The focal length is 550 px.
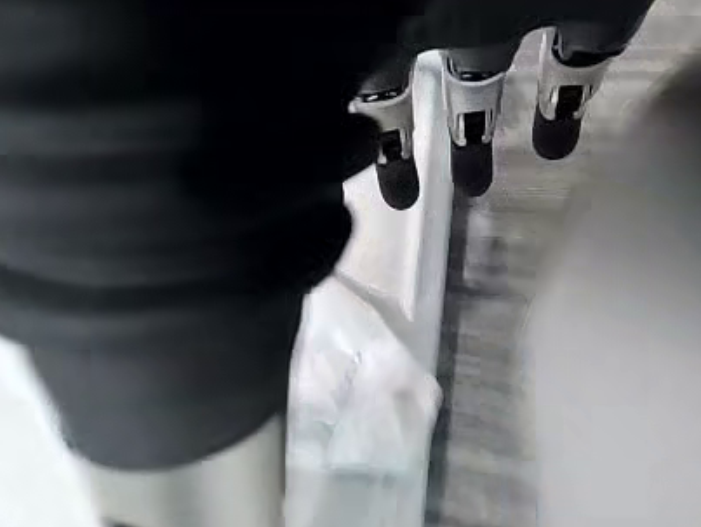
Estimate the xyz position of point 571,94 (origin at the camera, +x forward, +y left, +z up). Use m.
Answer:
(0.155, -0.065, 0.050)

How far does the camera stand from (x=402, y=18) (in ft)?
0.20

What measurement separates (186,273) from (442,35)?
0.173ft

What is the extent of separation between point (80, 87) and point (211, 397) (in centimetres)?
3.4

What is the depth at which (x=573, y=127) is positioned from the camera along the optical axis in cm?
17.3

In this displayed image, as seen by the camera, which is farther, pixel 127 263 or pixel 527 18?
pixel 527 18

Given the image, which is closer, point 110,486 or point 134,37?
point 134,37

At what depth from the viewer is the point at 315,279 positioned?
0.07m

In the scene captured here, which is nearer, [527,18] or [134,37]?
[134,37]

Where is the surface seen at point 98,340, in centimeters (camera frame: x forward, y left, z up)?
(5.8, 2.5, -0.8)

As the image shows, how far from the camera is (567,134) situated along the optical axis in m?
0.17

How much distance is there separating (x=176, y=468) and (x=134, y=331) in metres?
0.02

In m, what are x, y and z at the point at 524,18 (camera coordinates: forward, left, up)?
(0.083, -0.027, 0.039)

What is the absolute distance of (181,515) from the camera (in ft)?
0.23

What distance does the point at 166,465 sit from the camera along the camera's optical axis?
66 millimetres

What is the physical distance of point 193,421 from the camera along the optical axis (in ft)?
0.21

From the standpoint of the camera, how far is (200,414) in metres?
0.06

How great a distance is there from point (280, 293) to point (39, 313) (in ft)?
0.08

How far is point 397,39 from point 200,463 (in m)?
0.05

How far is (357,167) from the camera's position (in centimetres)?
6.9

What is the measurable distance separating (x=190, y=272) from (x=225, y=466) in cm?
2.6
